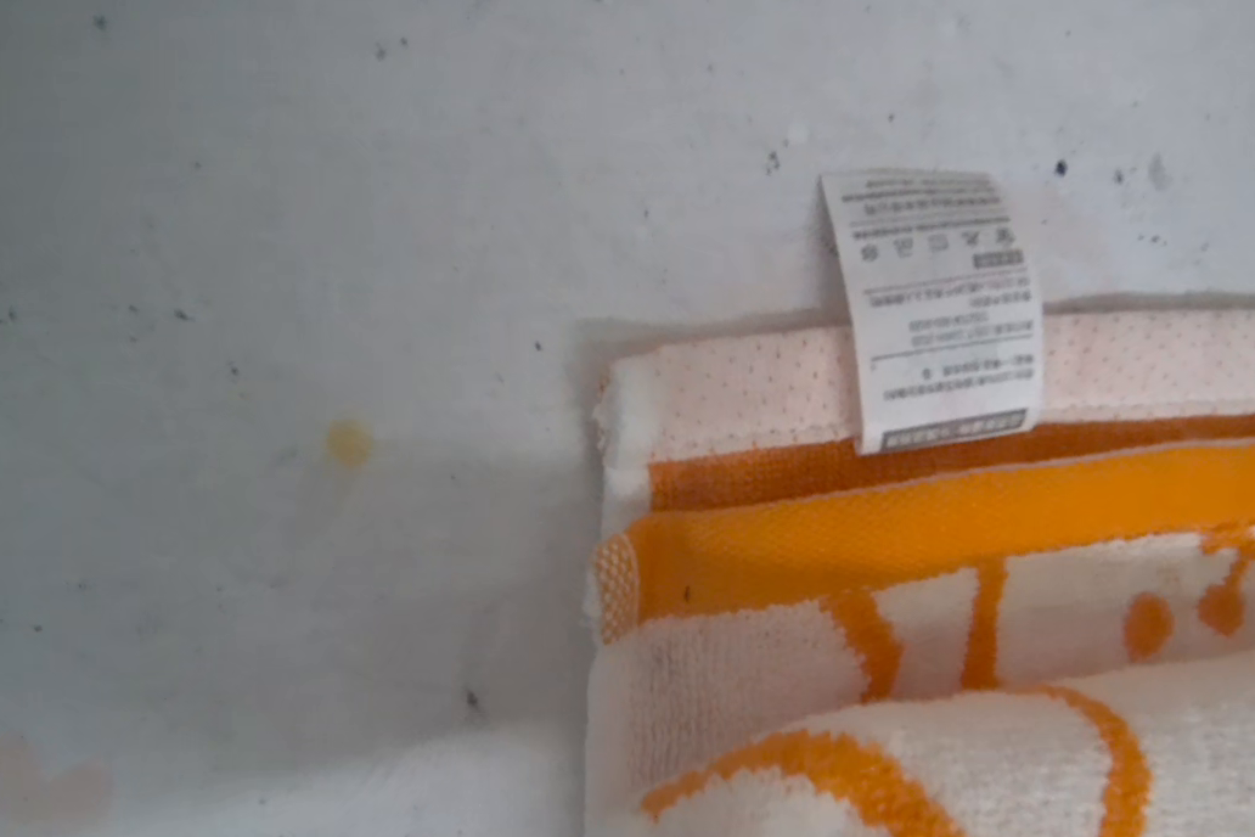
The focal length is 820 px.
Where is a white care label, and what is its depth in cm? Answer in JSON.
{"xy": [928, 245], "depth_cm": 12.6}
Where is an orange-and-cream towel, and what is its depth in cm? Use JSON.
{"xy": [1237, 751], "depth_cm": 11.4}
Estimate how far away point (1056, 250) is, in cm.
14.0
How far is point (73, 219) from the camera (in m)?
0.10
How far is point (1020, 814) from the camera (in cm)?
10.1
